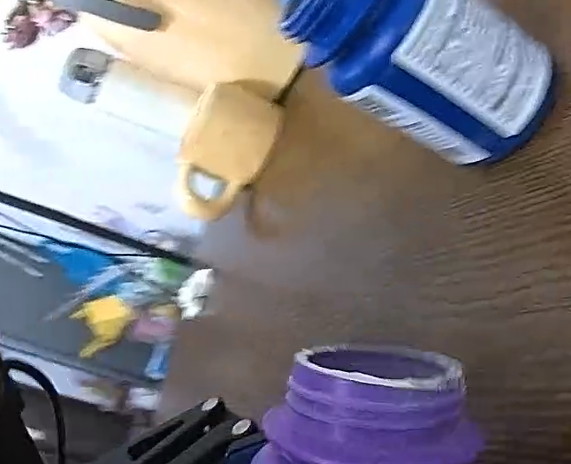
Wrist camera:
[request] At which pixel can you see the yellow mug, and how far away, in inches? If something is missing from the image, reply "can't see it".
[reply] x=224, y=149, 20.7 inches
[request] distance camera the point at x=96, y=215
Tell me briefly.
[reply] Around 79.1 inches.
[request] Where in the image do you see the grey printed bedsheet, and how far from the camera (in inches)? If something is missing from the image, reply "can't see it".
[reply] can't see it
